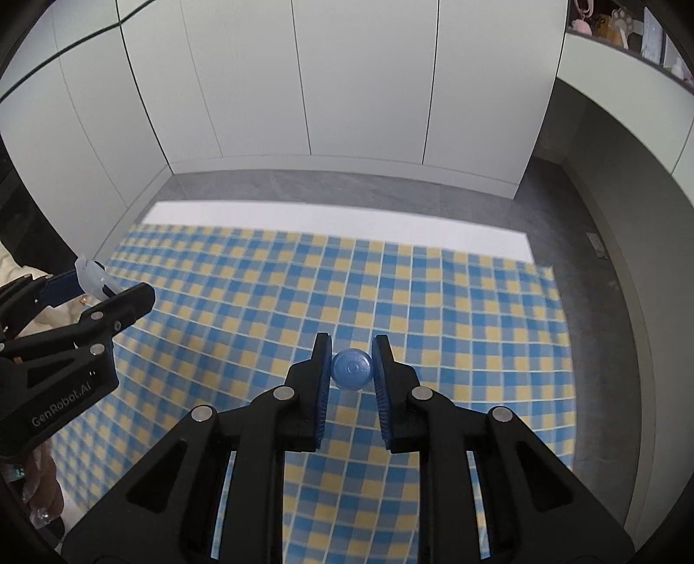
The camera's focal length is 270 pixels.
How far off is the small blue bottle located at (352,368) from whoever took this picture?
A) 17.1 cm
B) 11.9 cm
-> B)
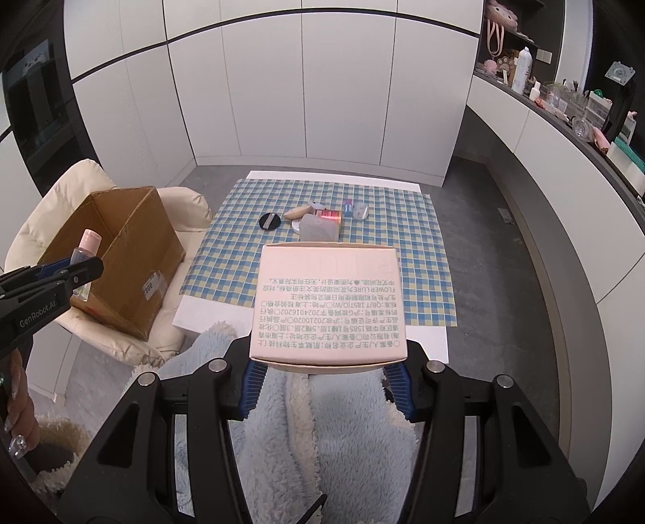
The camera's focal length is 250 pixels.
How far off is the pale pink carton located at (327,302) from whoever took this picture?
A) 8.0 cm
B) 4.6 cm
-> A)
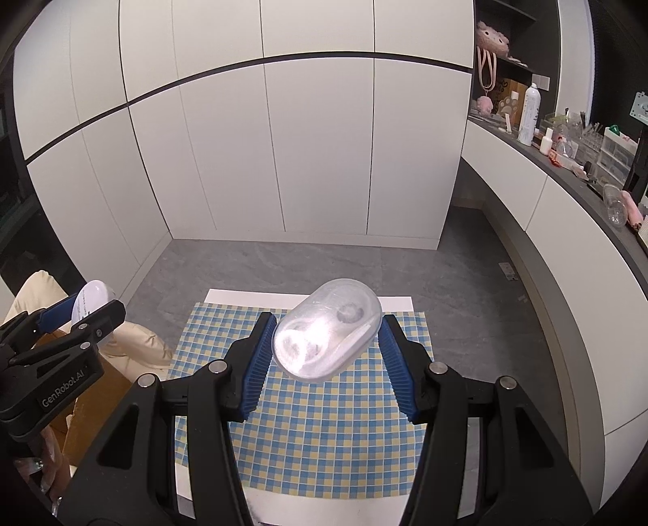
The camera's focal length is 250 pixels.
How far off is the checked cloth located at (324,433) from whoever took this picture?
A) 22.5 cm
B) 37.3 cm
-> B)
